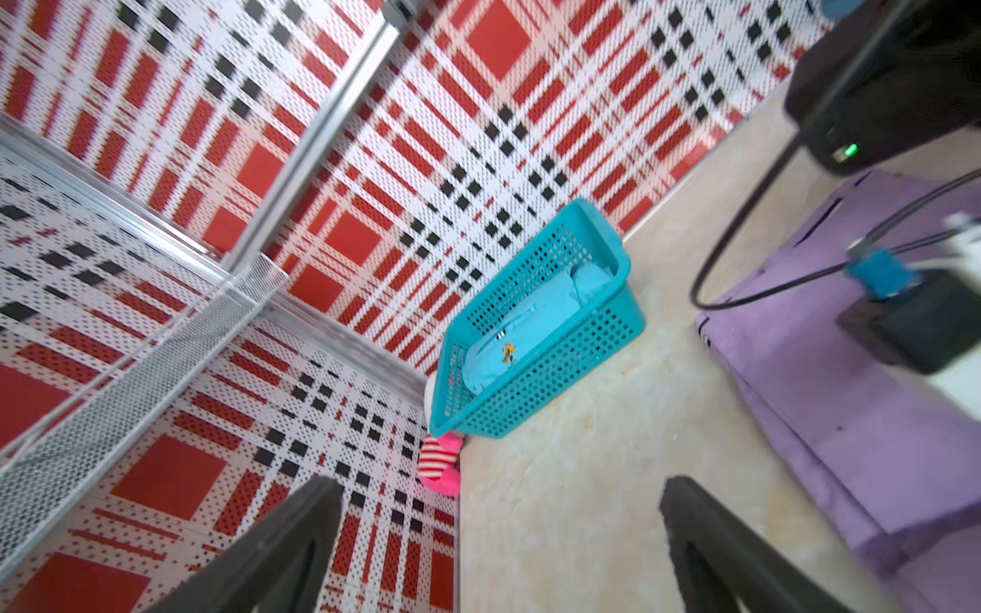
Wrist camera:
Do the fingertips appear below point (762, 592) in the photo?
no

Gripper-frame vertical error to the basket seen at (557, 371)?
19.1 centimeters down

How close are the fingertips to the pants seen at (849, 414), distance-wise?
around 28.2 centimeters

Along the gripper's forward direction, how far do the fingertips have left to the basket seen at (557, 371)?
around 30.3 centimeters

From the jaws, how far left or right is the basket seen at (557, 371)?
8.2 centimeters to the right

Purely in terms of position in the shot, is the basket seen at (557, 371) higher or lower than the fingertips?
higher

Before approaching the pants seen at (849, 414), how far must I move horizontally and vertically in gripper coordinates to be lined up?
24.4 centimeters to the right, 8.2 centimeters down

